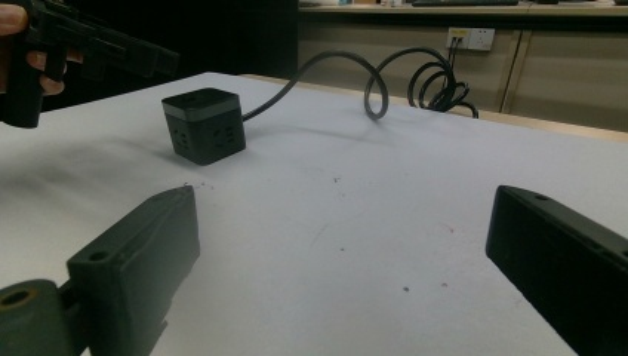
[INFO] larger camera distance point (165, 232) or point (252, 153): point (252, 153)
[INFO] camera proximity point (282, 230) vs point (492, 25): point (282, 230)
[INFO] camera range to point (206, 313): 168 mm
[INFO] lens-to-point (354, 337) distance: 154 mm
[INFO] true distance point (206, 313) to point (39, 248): 139 mm
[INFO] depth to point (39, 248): 214 mm
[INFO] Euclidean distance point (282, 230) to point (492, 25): 1400 mm
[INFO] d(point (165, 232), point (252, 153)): 260 mm
